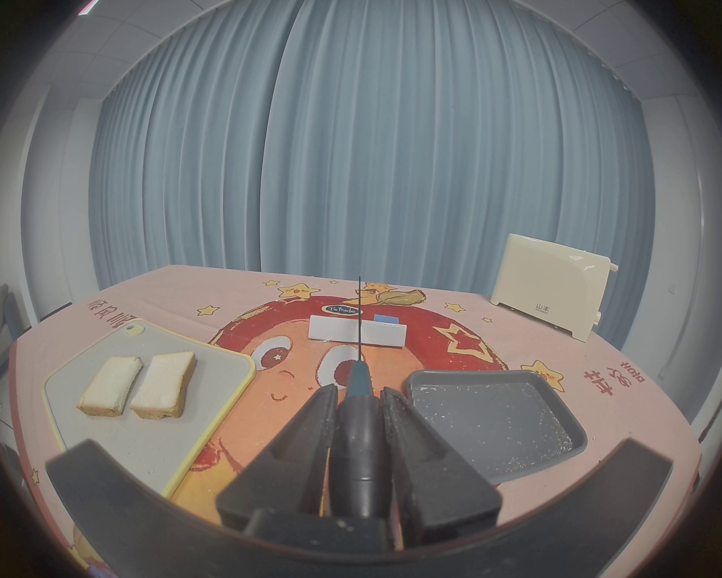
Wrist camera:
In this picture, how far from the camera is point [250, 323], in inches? ~9.8 inches.
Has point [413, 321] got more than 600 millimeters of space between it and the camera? Nope.
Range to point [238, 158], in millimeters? ~806 millimeters.
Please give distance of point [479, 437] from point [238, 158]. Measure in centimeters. ~128.5 centimeters.
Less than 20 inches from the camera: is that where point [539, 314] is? Yep.
